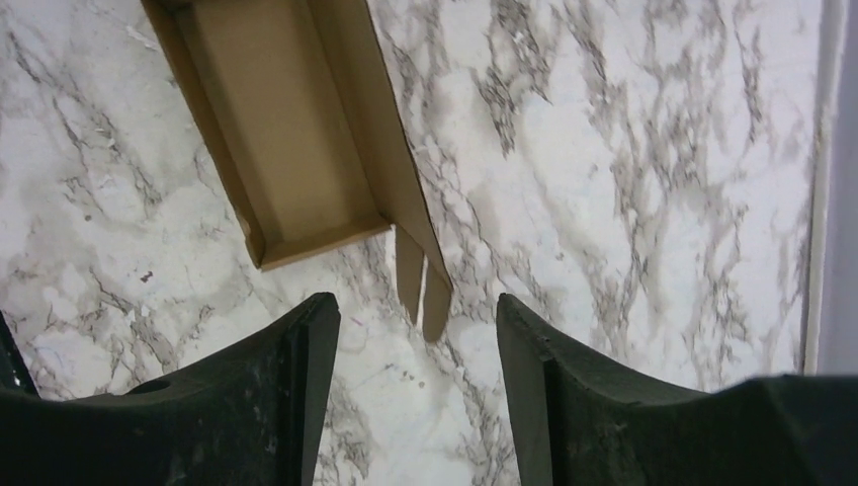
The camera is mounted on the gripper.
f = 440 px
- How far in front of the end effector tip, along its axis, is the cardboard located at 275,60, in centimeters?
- 21 cm
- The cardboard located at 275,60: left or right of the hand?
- left
